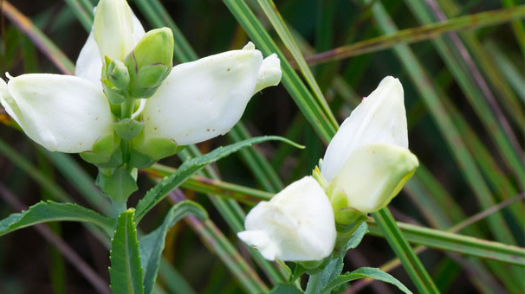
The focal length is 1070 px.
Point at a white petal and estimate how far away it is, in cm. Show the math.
Pixel: (203, 97)
Endpoints: (145, 134), (262, 59)
Size in pixels = √((262 - 145)² + (134 - 59)²) = 139 px
Real size ≈ 2.9 cm
Distance from the camera = focal length · real size / size in pixels = 1070 · 2.9 / 139 = 22.3 cm
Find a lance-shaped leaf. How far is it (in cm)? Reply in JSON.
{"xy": [30, 220], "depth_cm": 22.3}
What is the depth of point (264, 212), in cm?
20.4
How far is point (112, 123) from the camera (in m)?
0.225
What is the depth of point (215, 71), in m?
0.221
